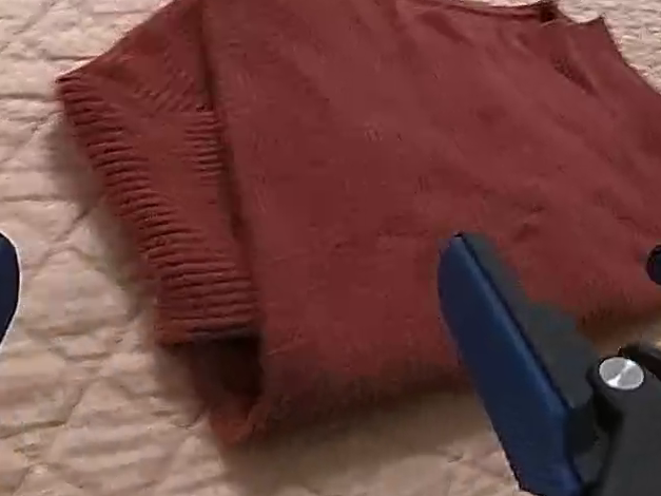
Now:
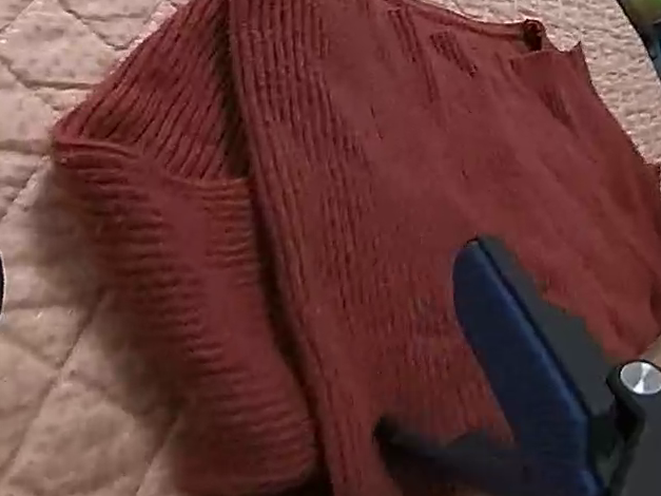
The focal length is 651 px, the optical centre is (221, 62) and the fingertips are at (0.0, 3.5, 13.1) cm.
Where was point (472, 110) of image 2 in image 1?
[465, 73]
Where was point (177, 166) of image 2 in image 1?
[161, 105]
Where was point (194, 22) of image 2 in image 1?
[178, 10]
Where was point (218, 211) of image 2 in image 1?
[193, 134]
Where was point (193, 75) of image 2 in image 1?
[178, 45]
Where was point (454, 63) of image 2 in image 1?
[447, 36]
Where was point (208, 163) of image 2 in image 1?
[186, 102]
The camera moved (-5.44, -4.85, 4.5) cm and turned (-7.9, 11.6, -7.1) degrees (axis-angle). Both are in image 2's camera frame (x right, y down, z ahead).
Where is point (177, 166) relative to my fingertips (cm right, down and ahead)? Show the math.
In image 1: (161, 105)
Lens distortion: small
Corrected for the turn = (161, 105) rotated by (7.9, -11.6, 7.1) degrees = (24, -2)
Shift in y = -2 - 166 = -168 px
Pixels from centre = -2 - 62 = -64 px
Depth = (focal length * move down - pixels from centre * move ahead) / shift = (651 * (-4.85) - (-64) * 4.5) / (-168) = (-3157.35 - (-288)) / (-168) = -2869.35 / (-168) = 17.1 cm
Right of the camera = (x - centre x) * depth / focal length = (177 - 221) * 17.1 / 651 = -1.2 cm
Down from the camera = (y - centre y) * depth / focal length = (166 - 62) * 17.1 / 651 = 2.7 cm
From the fingertips = (right, down, depth) - fingertips = (-1.2, 2.7, 17.1) - (0.0, 3.5, 13.1) = (-1.2, -0.8, 4.0) cm
Between the fingers? no
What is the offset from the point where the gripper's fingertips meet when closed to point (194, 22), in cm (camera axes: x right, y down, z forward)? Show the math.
In image 1: (178, 10)
Lens distortion: small
Corrected for the turn = (178, 10) rotated by (7.9, -11.6, 7.1) degrees = (53, -99)
Shift in x = 53 - 194 = -141 px
Pixels from centre = 53 - 221 = -168 px
Depth = (focal length * move right - pixels from centre * move ahead) / shift = (651 * (-5.44) - (-168) * 4.5) / (-141) = (-3541.44 - (-756)) / (-141) = -2785.44 / (-141) = 19.8 cm
Right of the camera = (x - centre x) * depth / focal length = (194 - 221) * 19.8 / 651 = -0.8 cm
Down from the camera = (y - centre y) * depth / focal length = (22 - 62) * 19.8 / 651 = -1.2 cm
From the fingertips = (right, down, depth) - fingertips = (-0.8, -1.2, 19.8) - (0.0, 3.5, 13.1) = (-0.8, -4.7, 6.7) cm
Between the fingers? no
